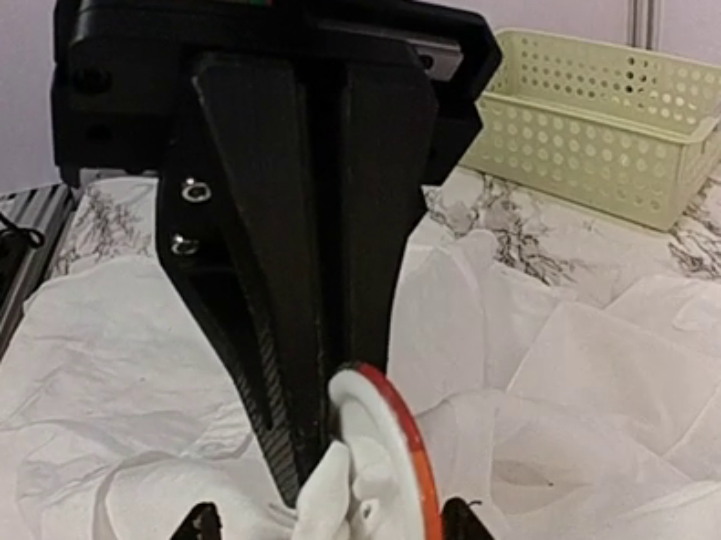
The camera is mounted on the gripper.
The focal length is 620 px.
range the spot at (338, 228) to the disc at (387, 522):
1.9 inches
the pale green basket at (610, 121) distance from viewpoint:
17.0 inches
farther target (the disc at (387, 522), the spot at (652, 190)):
The spot at (652, 190)
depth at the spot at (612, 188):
18.2 inches
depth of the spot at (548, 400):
13.1 inches
